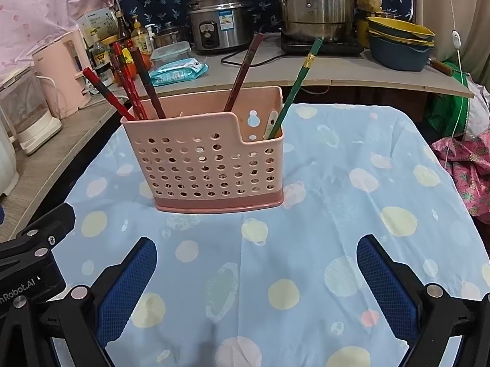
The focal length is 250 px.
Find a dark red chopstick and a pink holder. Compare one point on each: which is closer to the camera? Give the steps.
Dark red chopstick: at (87, 72), depth ≈ 18.6 cm
Pink holder: at (203, 159), depth ≈ 28.1 cm
Comparison: 18.6 < 28.1
Closer to the camera: dark red chopstick
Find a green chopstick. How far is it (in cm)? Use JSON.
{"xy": [319, 41], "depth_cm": 25.5}
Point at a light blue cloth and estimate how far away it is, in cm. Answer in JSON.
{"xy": [274, 279], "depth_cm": 25.1}
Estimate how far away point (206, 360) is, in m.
0.188
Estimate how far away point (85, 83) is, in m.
0.624
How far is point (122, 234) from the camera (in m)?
0.309
